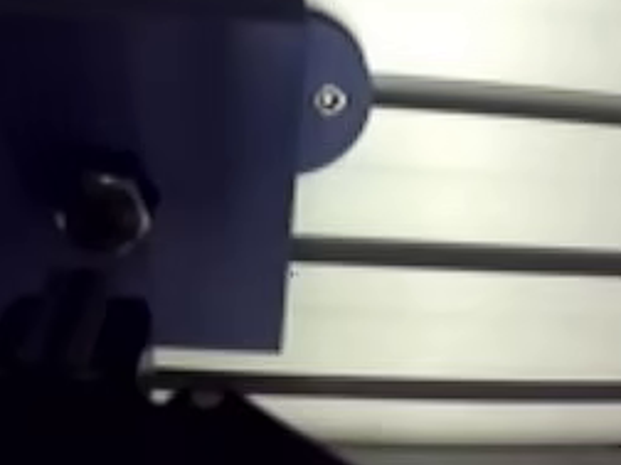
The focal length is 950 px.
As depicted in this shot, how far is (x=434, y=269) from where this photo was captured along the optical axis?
28.2 cm

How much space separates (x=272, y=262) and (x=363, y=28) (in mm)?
80

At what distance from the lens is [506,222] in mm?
273

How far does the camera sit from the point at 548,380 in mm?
303

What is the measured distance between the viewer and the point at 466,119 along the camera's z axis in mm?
258

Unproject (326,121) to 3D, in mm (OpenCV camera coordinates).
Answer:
(4, -29, 245)

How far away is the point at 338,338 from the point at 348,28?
3.84 inches

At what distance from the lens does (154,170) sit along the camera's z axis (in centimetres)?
18.4

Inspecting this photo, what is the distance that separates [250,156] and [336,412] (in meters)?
0.142

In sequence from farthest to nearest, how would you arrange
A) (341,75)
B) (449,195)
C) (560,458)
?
(560,458), (449,195), (341,75)

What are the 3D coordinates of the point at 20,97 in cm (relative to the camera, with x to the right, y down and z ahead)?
(-5.6, -2.6, 17.6)

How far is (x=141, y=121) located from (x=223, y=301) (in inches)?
1.70

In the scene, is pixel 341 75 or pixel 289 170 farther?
pixel 341 75

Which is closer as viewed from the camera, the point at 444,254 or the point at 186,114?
the point at 186,114

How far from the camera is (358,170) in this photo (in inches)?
10.40

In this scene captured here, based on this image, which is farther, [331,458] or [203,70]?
[203,70]

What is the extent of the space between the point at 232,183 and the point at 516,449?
0.178 m

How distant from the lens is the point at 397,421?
308 millimetres

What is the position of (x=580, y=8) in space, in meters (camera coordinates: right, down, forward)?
(0.073, -0.060, 0.244)

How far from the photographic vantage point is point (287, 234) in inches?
7.58

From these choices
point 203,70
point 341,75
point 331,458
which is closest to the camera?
point 331,458

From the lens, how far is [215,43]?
0.174m
